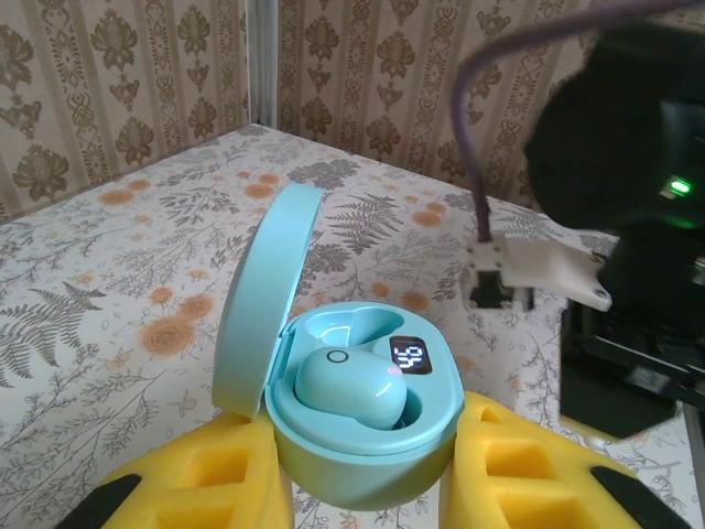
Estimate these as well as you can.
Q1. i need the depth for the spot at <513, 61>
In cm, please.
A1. About 62.6 centimeters

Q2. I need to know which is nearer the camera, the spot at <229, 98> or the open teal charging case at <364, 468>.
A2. The open teal charging case at <364, 468>

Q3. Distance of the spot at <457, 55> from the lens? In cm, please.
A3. About 65.6 centimeters

